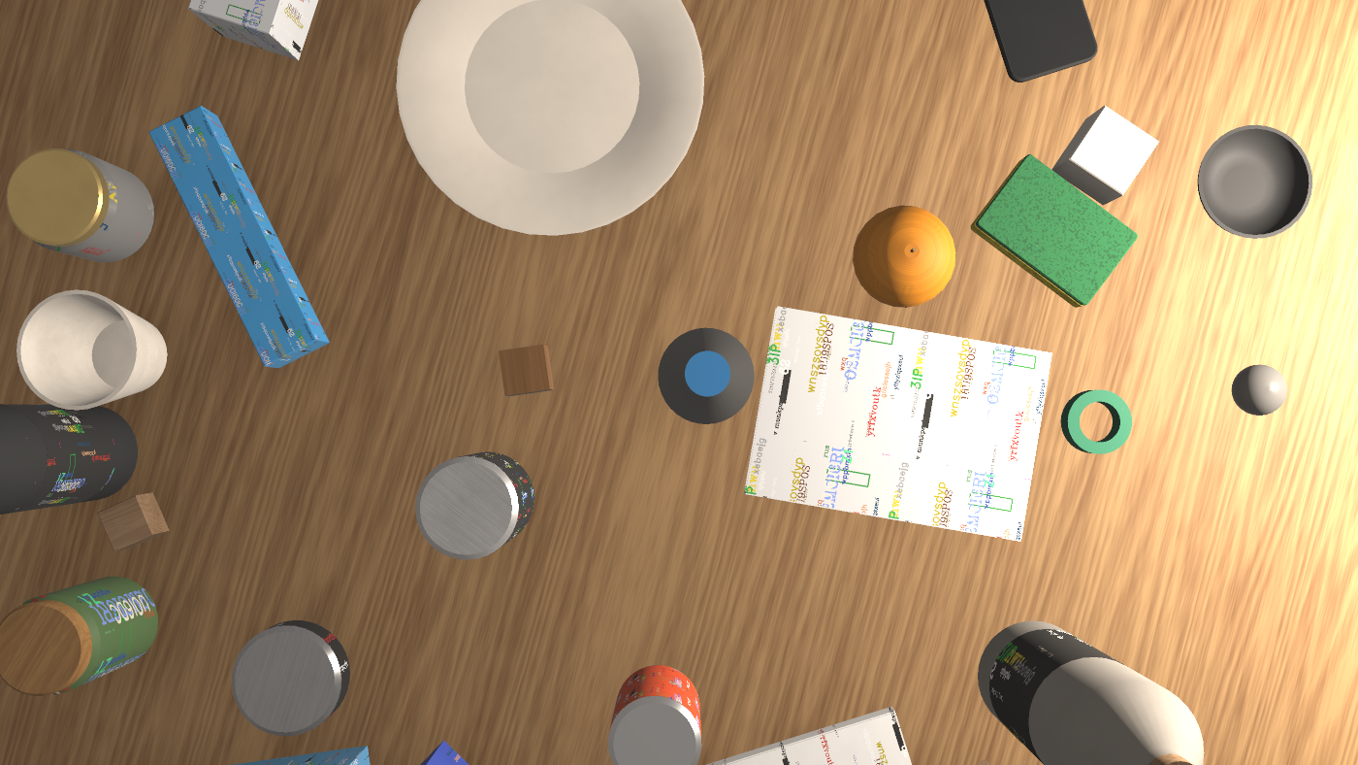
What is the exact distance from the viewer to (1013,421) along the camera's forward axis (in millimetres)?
1031

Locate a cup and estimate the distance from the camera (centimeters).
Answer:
[87, 350], 104.7 centimeters

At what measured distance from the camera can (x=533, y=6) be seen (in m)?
1.058

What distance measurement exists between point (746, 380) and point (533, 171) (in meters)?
0.271

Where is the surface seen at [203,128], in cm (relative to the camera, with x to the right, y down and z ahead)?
(-36.8, -19.6, 102.3)

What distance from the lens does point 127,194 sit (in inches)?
39.54

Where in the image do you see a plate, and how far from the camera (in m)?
(550, 106), 1.056 m

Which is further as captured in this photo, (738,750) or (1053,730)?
(738,750)

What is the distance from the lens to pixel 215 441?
105.5 cm

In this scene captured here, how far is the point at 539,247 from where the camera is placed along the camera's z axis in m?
1.057

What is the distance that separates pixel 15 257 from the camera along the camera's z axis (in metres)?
1.059

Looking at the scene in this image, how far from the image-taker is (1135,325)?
3.459ft

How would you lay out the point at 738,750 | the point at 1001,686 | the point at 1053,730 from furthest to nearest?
1. the point at 738,750
2. the point at 1001,686
3. the point at 1053,730

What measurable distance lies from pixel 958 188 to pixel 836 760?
0.462 meters

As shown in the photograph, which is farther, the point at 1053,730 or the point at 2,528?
the point at 2,528

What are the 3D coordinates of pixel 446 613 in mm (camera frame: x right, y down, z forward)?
(-185, 183, 1051)

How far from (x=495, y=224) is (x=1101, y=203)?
48.2 centimetres

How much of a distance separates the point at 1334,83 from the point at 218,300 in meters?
0.909

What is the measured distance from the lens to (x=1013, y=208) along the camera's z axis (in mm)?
1031
